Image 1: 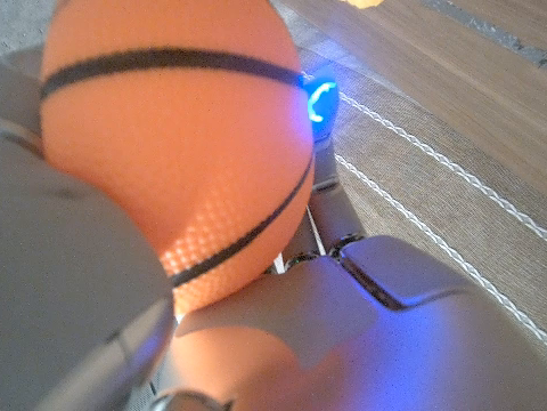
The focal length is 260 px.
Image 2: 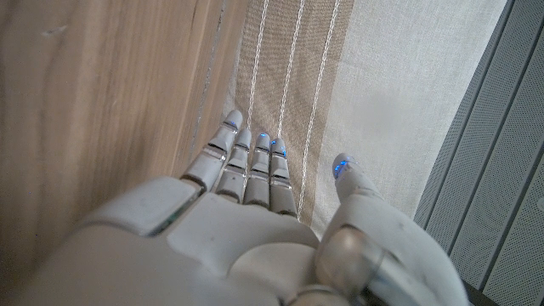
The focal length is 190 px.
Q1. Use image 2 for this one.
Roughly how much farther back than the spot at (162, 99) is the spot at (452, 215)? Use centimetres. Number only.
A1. 92.7

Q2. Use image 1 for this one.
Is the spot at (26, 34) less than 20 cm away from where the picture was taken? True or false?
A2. false

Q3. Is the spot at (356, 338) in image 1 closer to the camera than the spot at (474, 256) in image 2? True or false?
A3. true

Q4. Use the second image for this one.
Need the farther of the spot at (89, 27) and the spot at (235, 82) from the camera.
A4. spot at (235, 82)

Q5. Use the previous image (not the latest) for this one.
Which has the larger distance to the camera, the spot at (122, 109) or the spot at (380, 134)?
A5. spot at (380, 134)

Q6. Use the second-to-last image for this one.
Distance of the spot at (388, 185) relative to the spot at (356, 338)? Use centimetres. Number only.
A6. 48.8

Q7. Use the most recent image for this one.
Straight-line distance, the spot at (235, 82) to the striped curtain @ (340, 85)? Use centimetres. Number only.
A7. 33.6

